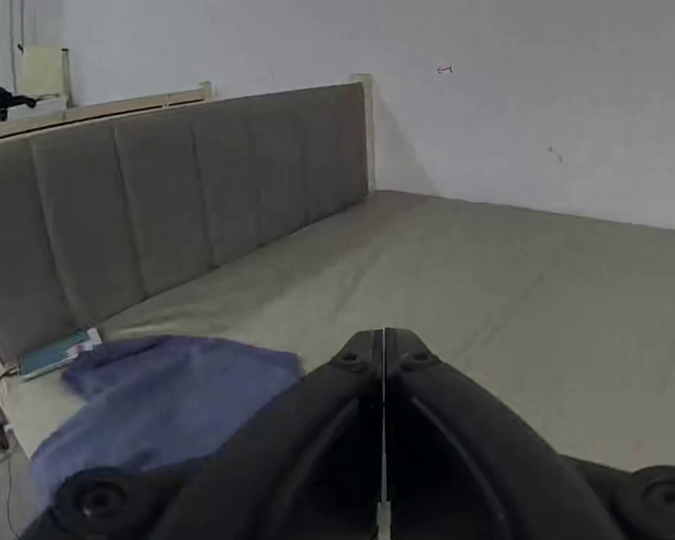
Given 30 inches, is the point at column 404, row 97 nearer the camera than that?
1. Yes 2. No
2. No
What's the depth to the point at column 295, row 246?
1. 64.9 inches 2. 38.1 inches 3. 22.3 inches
2. 38.1 inches
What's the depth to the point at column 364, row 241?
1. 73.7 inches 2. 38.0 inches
2. 38.0 inches
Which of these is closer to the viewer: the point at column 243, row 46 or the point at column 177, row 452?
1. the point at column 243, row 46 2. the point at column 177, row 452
2. the point at column 177, row 452
